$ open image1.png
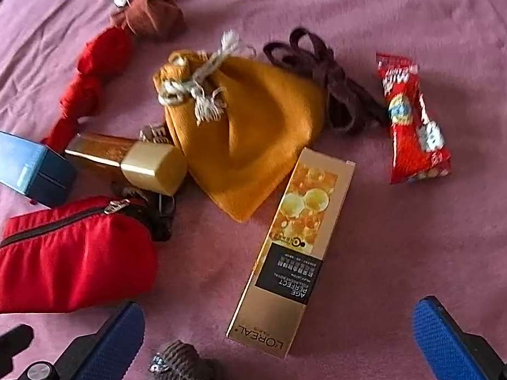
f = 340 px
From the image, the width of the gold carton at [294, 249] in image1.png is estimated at 1.4 inches.
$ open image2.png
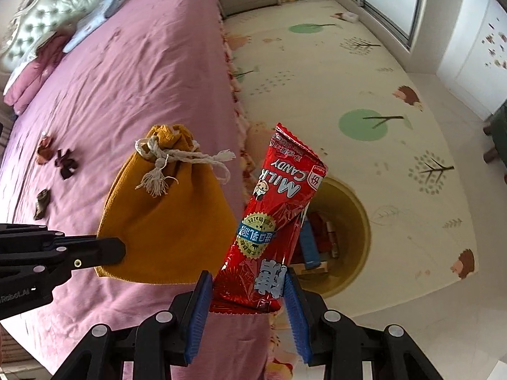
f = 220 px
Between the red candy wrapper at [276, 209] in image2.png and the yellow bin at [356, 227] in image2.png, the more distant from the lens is the yellow bin.
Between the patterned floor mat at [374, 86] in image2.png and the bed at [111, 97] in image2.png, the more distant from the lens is the patterned floor mat.
